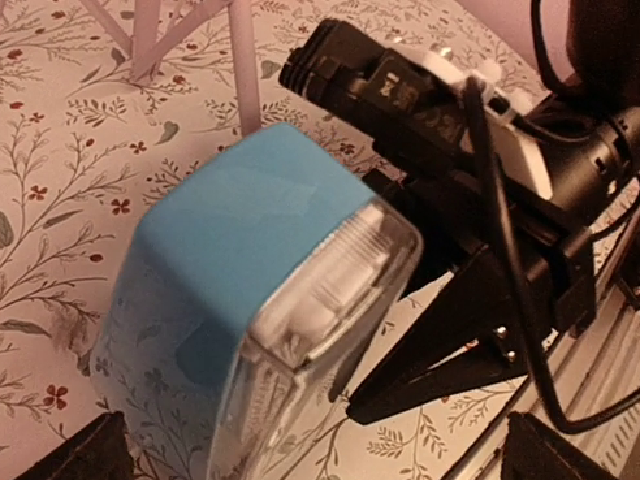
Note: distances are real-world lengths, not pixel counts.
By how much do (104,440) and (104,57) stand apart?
0.365m

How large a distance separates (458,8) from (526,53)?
13.7 centimetres

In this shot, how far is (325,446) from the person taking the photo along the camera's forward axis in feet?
0.791

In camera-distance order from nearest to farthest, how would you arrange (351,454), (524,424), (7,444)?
(524,424) → (7,444) → (351,454)

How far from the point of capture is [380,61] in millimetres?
101

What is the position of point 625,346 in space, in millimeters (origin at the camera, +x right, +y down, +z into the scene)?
(300, 108, 358)

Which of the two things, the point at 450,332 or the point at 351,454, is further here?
the point at 351,454

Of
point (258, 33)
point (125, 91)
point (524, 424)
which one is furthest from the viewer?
point (258, 33)

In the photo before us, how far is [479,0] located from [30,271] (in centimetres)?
76.6

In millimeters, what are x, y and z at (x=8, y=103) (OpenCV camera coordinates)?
(-256, -109, 290)

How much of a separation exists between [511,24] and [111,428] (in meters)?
0.780

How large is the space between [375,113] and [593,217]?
0.363ft

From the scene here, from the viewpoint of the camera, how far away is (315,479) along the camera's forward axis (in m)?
0.229

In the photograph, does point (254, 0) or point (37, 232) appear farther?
point (254, 0)

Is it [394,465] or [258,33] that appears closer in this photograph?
[394,465]

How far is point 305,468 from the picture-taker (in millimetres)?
230

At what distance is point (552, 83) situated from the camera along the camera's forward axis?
17.4 cm

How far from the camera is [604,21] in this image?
0.375ft

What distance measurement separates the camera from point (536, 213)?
13.3cm

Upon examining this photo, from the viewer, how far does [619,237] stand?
0.455 m

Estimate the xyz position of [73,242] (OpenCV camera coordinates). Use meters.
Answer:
(-0.158, 0.003, 0.255)

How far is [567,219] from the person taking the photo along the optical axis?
0.417 ft

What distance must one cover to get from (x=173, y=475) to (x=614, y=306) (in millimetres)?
424
